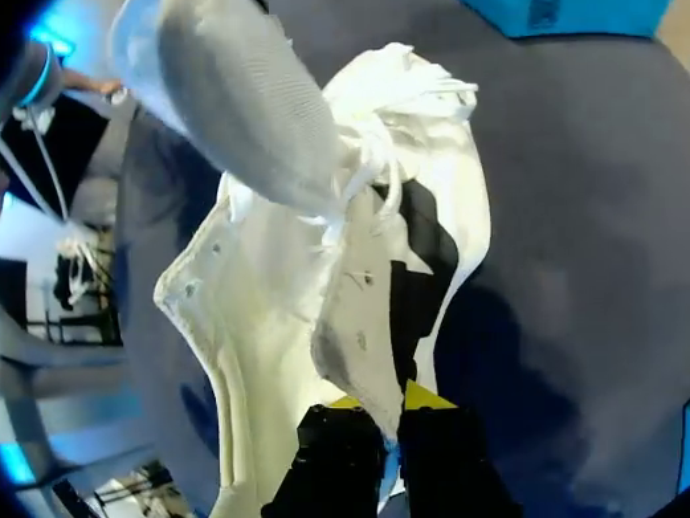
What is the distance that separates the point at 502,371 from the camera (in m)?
0.155

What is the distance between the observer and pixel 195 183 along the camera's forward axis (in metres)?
0.294

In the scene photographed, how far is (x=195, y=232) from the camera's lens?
278 mm

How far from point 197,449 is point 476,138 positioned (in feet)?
1.432

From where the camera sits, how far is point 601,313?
0.431 ft

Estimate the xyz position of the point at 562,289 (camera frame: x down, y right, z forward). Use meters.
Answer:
(0.019, 0.146, 0.147)

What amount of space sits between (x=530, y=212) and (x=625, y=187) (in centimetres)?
10.0

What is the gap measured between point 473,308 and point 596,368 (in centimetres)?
11.0

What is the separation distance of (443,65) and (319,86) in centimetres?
12.2

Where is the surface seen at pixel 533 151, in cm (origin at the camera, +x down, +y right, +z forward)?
(-8.6, 13.9, 16.7)

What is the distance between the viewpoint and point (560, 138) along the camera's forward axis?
0.520ft

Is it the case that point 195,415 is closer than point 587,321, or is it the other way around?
point 587,321

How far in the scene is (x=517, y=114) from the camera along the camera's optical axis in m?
0.175

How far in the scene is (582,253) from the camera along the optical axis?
144mm

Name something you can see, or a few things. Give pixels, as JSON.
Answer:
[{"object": "tongue", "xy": [231, 98]}]

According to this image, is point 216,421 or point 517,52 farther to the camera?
point 216,421

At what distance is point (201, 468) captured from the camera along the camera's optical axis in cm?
24.4

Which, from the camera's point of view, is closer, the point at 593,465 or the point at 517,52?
the point at 593,465
